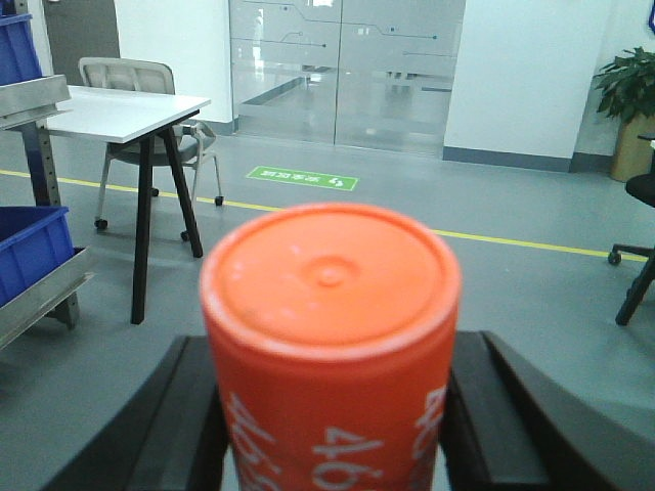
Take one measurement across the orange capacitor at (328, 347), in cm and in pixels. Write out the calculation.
Real span ≈ 3.8 cm
Opposite edges: (210, 347), (452, 347)
Apparent span = 452 - 210 = 242 px
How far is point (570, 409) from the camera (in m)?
0.076
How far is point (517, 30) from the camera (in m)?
3.556
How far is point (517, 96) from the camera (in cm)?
371.5
